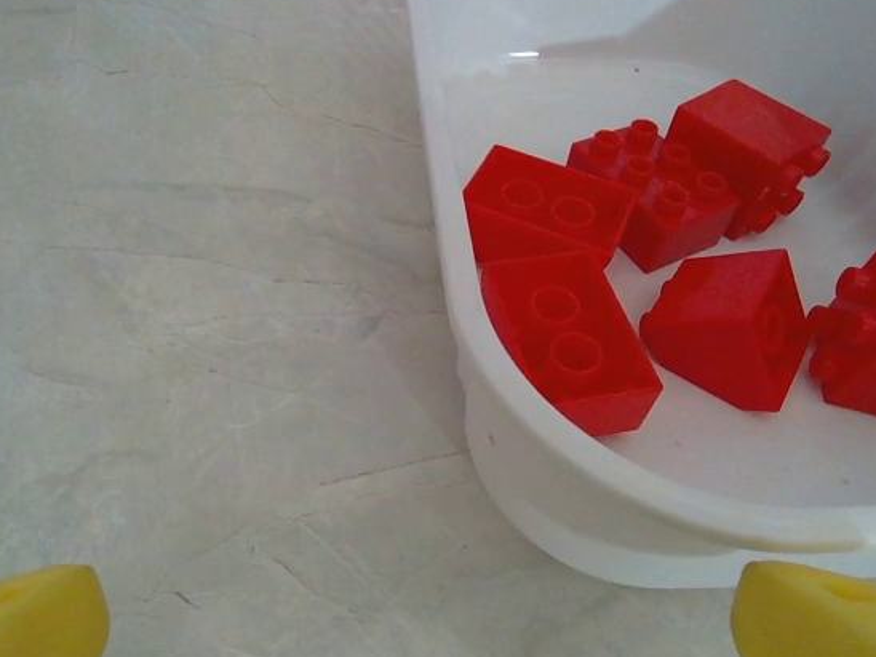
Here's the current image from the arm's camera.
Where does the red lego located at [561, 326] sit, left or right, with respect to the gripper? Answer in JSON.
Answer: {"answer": "right"}
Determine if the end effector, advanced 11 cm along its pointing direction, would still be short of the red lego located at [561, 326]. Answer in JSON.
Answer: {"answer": false}
